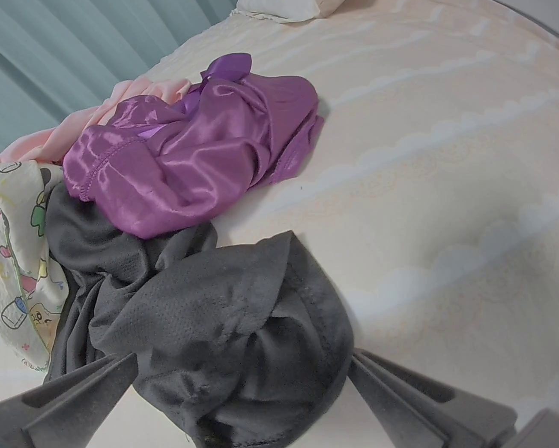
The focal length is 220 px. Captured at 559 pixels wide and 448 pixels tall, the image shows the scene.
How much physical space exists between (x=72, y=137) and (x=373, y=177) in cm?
26.3

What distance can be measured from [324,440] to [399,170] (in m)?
0.144

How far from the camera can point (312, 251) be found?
12.0 centimetres

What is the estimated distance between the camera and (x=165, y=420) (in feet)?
0.283

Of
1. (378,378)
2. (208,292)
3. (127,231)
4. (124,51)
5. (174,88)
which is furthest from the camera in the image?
(124,51)

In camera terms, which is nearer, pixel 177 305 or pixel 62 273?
pixel 177 305

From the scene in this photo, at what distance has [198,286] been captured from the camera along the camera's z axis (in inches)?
3.56

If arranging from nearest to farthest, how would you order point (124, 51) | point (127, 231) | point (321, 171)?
point (127, 231)
point (321, 171)
point (124, 51)

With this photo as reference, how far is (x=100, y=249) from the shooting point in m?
0.120

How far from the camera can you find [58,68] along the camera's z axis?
0.732 metres

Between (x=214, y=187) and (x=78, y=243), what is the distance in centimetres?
11.6

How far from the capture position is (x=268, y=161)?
138 millimetres

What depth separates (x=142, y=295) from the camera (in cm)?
8.8

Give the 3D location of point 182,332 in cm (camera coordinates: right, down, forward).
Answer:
(-4.1, 4.7, 8.3)

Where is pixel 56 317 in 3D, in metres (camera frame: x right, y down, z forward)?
(-0.221, 0.093, 0.140)

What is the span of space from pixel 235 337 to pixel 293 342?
26mm

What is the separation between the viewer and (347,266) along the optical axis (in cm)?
11.0

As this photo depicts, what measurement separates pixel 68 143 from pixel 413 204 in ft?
0.932

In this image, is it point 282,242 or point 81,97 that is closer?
point 282,242

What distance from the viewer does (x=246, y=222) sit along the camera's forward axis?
0.468 feet

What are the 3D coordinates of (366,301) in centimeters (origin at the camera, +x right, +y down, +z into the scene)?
(4.1, 3.5, 9.8)

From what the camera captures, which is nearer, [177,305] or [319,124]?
[177,305]

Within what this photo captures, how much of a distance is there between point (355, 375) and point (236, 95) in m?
0.172
